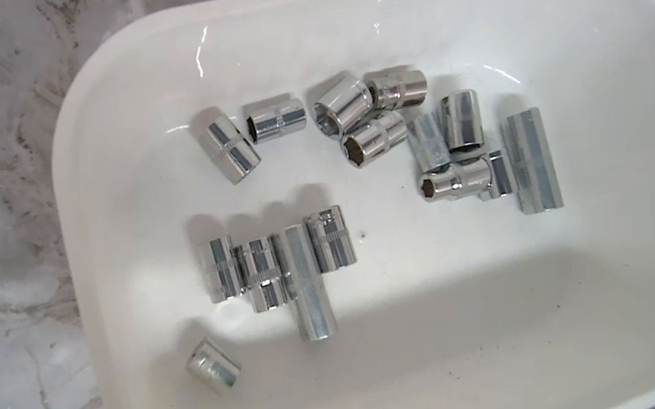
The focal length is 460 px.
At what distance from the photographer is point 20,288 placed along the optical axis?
167 millimetres

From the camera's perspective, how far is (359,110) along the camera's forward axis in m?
0.218

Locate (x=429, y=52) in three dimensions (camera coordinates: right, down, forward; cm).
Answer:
(4.2, -6.2, 22.4)

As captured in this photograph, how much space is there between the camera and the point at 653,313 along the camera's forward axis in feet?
0.716

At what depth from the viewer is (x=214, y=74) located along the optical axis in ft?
0.559

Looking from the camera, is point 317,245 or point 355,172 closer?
point 317,245

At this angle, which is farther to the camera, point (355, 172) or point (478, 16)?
point (355, 172)

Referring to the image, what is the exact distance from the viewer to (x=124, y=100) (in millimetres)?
154

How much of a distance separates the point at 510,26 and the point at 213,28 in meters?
0.131

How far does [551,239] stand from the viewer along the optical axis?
254 millimetres

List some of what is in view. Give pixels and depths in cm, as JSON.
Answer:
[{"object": "white storage box", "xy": [75, 218], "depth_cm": 12.3}]

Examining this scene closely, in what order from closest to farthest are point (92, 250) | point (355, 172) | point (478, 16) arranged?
point (92, 250)
point (478, 16)
point (355, 172)

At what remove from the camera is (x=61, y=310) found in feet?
0.563

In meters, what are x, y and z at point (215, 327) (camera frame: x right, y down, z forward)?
(-0.050, 0.051, 0.191)

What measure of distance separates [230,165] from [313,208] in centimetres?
4.5

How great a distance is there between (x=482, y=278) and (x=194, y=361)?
5.65 inches

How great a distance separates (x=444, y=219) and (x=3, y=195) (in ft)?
0.665

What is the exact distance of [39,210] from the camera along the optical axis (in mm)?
175
